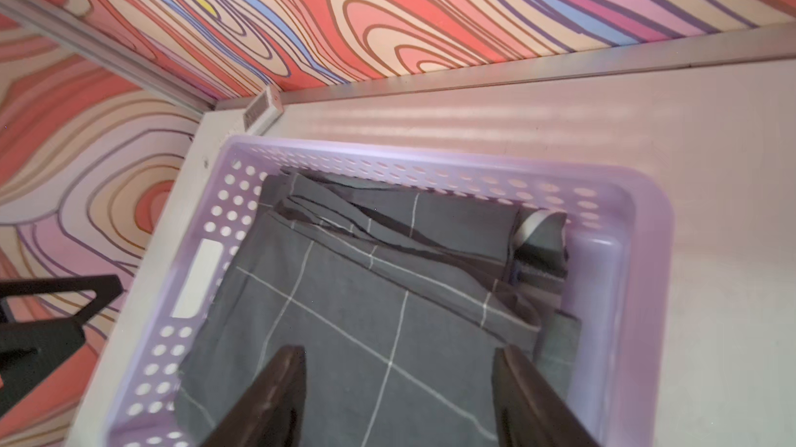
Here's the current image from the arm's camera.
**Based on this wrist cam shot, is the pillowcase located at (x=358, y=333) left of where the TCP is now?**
yes

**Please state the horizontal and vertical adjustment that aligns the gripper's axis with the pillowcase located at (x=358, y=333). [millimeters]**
You'd move 33 mm left and 86 mm down.

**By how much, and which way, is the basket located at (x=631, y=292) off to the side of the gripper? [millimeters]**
For the basket located at (x=631, y=292): 75 mm right.

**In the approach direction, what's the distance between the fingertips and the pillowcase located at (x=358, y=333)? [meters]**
Around 0.082 m to go.

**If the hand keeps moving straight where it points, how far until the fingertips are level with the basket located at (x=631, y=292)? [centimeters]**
Estimated 2.2 cm.

